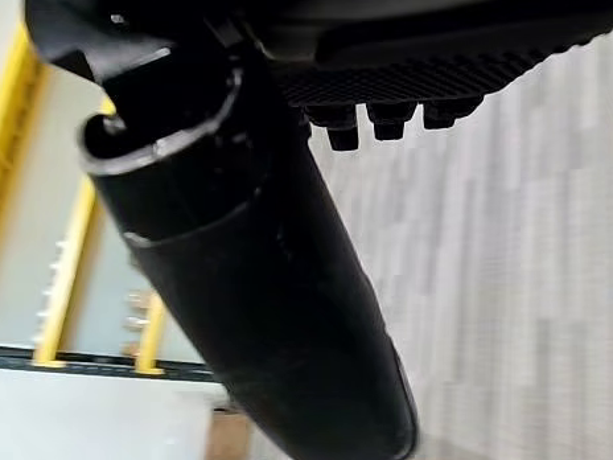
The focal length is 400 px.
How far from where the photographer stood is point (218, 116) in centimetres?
5.8

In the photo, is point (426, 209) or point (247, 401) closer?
point (247, 401)

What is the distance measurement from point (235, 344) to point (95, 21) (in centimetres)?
5.3

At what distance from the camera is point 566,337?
66.1cm

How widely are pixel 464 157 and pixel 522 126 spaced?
18.6cm

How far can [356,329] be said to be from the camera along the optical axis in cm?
7.9

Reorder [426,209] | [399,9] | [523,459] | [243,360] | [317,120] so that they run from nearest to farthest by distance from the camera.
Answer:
[399,9] < [243,360] < [317,120] < [523,459] < [426,209]

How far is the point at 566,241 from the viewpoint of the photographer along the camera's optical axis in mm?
717

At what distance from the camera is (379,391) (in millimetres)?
88

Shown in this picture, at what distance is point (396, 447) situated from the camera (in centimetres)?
9.7

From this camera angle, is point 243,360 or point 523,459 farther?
point 523,459

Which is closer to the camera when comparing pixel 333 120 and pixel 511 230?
pixel 333 120

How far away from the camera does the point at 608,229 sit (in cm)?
65.1

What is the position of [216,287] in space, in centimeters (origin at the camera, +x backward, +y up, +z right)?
(-6.8, -1.0, -1.5)

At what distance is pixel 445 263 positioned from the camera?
3.295ft

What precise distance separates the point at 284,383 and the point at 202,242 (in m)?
0.035

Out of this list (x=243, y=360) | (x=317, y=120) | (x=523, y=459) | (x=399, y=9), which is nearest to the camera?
(x=399, y=9)

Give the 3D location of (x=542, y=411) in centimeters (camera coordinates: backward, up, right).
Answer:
(-66.2, -32.6, 42.3)

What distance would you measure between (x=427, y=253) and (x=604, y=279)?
0.488 metres

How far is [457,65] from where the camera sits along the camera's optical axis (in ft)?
0.215

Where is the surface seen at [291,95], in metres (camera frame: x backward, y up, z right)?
(-0.080, 0.026, -0.003)

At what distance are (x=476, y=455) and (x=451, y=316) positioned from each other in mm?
301

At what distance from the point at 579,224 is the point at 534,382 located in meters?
0.311
